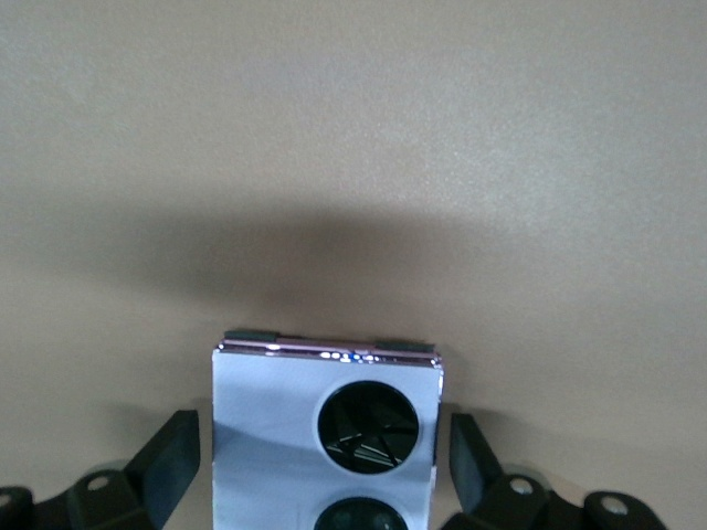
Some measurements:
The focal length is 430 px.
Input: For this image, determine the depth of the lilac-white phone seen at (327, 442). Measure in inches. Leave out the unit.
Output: 5.3
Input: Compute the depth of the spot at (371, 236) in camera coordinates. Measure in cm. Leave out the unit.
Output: 14.3
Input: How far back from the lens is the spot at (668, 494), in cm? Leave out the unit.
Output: 15.1
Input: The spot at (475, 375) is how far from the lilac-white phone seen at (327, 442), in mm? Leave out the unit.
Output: 55
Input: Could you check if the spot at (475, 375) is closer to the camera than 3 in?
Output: No
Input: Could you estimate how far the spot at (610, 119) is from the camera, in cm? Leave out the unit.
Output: 13.4
